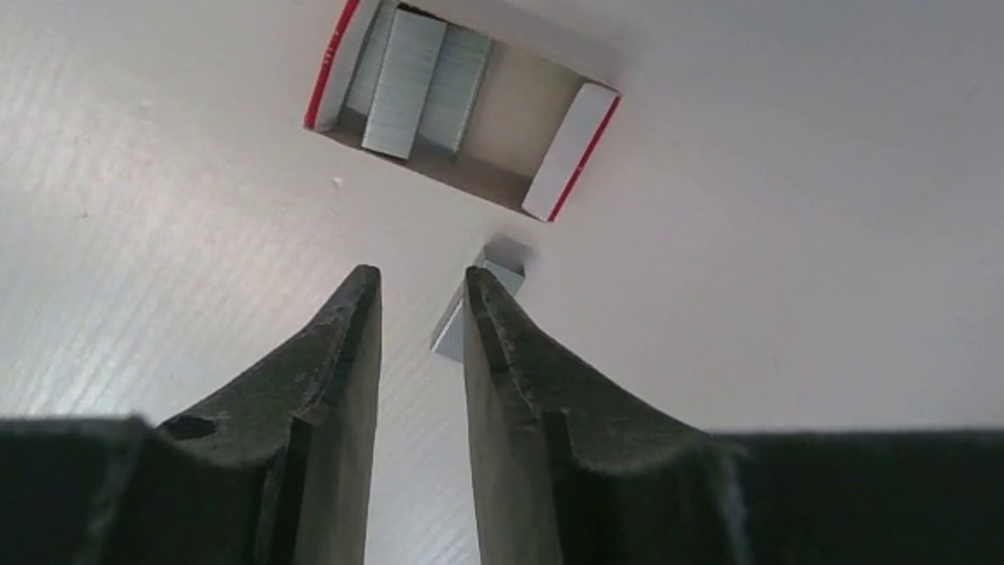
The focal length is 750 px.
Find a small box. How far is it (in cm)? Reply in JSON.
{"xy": [436, 97], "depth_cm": 17.9}
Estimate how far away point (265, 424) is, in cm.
7.4
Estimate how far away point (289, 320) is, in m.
0.218
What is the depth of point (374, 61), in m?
0.179
